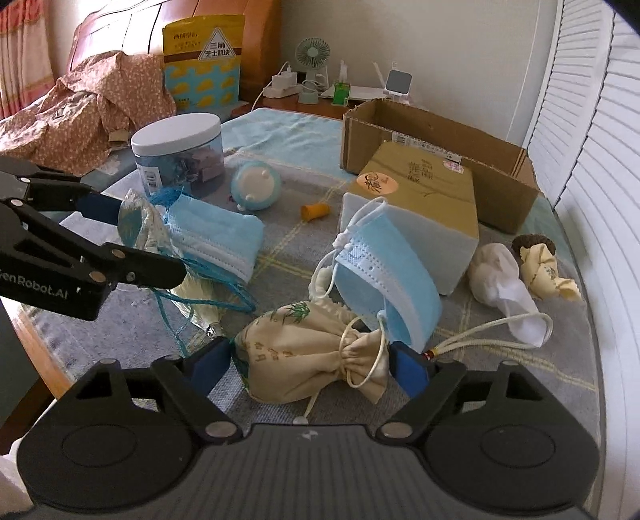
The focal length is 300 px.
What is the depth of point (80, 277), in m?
0.09
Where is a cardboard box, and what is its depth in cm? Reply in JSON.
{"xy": [427, 190], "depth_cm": 19.6}
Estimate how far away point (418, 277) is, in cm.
16.9
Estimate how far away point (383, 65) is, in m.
0.78
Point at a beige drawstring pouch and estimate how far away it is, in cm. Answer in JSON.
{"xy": [301, 347], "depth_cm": 12.3}
